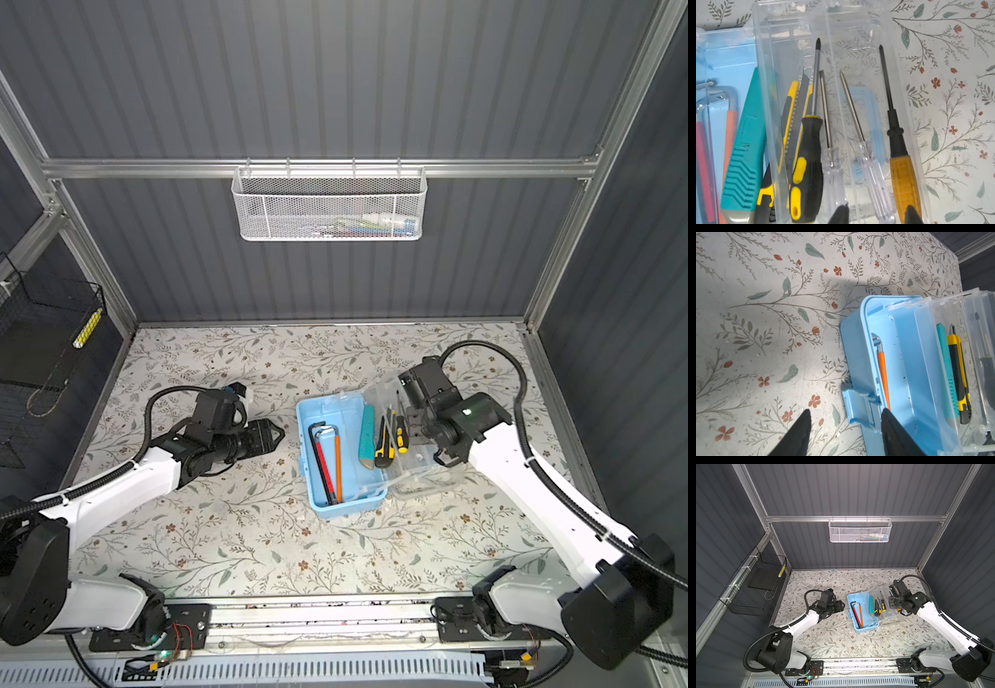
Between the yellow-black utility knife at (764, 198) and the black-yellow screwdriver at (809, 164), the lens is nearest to the black-yellow screwdriver.
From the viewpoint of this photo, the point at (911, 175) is 15.1 centimeters away.
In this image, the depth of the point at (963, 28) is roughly 29.8 centimeters.
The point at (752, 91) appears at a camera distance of 21.7 centimeters.
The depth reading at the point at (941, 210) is 26.1 centimeters.
